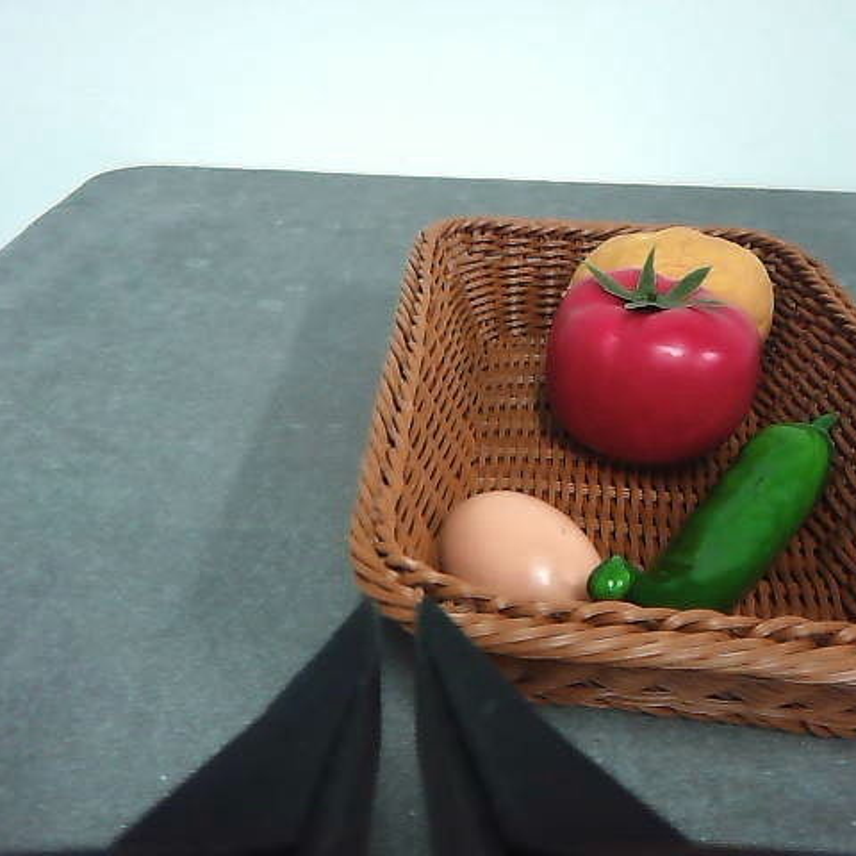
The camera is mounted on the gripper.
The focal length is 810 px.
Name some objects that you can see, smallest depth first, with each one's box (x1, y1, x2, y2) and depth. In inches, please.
brown egg: [439, 490, 601, 603]; 9.5 in
green cucumber: [588, 414, 838, 612]; 10.4 in
red tomato: [546, 278, 761, 464]; 11.8 in

